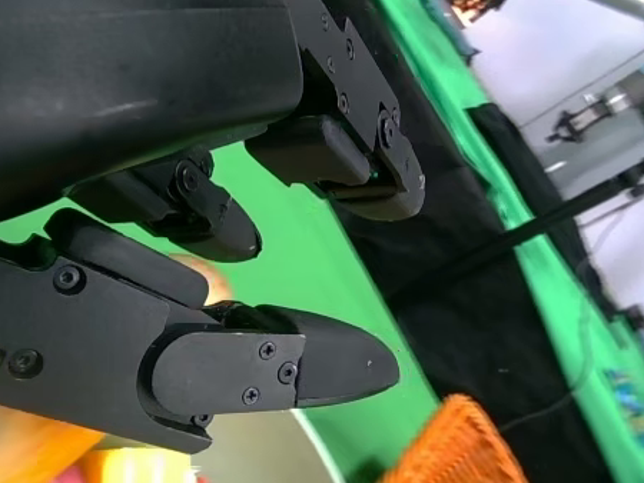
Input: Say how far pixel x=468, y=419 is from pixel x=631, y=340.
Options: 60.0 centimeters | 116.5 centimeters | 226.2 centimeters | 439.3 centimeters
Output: 116.5 centimeters
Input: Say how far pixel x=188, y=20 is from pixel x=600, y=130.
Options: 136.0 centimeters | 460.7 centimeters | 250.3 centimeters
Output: 136.0 centimeters
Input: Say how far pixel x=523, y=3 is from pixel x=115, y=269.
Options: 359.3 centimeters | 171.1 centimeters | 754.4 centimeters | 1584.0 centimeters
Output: 171.1 centimeters
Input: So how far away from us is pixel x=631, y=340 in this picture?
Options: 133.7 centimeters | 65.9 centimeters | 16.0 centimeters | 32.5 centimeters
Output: 133.7 centimeters
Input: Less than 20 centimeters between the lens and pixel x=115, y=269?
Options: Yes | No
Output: Yes
